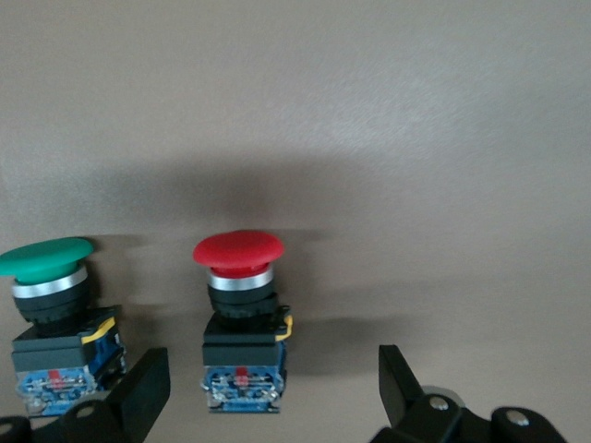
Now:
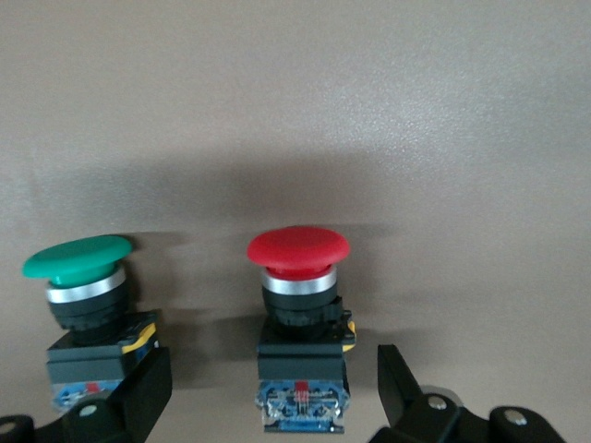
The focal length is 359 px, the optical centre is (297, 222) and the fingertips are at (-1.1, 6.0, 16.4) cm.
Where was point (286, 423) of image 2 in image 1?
[229, 404]
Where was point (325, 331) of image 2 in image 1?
[264, 323]
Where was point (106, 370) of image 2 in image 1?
[67, 359]
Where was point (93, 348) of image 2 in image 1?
[55, 339]
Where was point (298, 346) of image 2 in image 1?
[238, 336]
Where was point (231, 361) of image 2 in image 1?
[181, 349]
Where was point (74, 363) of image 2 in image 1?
[37, 352]
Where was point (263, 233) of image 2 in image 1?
[208, 237]
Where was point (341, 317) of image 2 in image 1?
[276, 311]
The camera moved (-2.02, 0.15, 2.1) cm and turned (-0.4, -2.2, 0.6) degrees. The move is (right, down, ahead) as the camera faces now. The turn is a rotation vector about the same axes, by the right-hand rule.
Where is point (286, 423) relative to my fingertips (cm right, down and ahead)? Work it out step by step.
Match in image 1: (229, 404)
Lens distortion: small
With the camera's turn undone = (229, 404) rotated by (0.4, 2.2, -0.6) degrees = (245, 400)
Disparity in x = 245 − 286 = -41 px
Pixels from centre = 245 − 297 = -52 px
Depth = (focal length × move right − pixels from centre × move ahead) / disparity = (359 × (-2.02) − (-52) × 2.1) / (-41) = (-725.18 − (-109.2)) / (-41) = -615.98 / (-41) = 15.0 cm
Right of the camera = (x − centre x) × depth / focal length = (286 − 297) × 15.0 / 359 = -0.5 cm
Down from the camera = (y − centre y) × depth / focal length = (423 − 222) × 15.0 / 359 = 8.4 cm
From the fingertips = (right, down, depth) − fingertips = (-0.5, 8.4, 15.0) − (-1.1, 6.0, 16.4) = (0.6, 2.4, -1.4) cm
Is that point where the fingertips would close? no
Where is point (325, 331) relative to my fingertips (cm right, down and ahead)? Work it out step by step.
Match in image 1: (264, 323)
Lens distortion: small
With the camera's turn undone = (264, 323) rotated by (0.4, 2.2, -0.6) degrees = (279, 320)
Disparity in x = 279 − 325 = -46 px
Pixels from centre = 279 − 297 = -18 px
Depth = (focal length × move right − pixels from centre × move ahead) / disparity = (359 × (-2.02) − (-18) × 2.1) / (-46) = (-725.18 − (-37.8)) / (-46) = -687.38 / (-46) = 14.9 cm
Right of the camera = (x − centre x) × depth / focal length = (325 − 297) × 14.9 / 359 = 1.2 cm
Down from the camera = (y − centre y) × depth / focal length = (331 − 222) × 14.9 / 359 = 4.5 cm
From the fingertips = (right, down, depth) − fingertips = (1.2, 4.5, 14.9) − (-1.1, 6.0, 16.4) = (2.3, -1.5, -1.5) cm
Is that point where the fingertips would close? maybe
